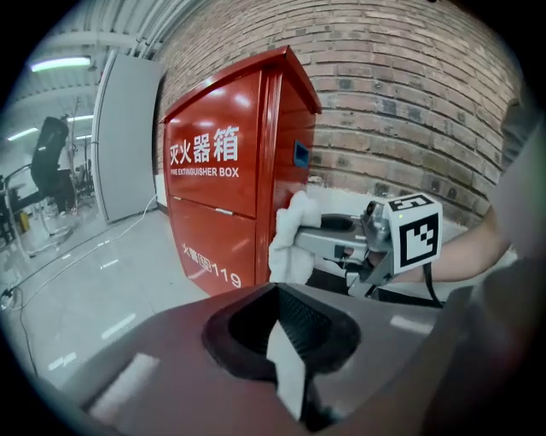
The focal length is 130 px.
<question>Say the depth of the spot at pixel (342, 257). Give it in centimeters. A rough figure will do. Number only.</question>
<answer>15</answer>
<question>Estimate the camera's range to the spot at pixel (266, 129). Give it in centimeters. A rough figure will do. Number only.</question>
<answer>12</answer>
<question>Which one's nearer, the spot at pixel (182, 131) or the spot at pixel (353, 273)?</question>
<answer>spot at pixel (353, 273)</answer>
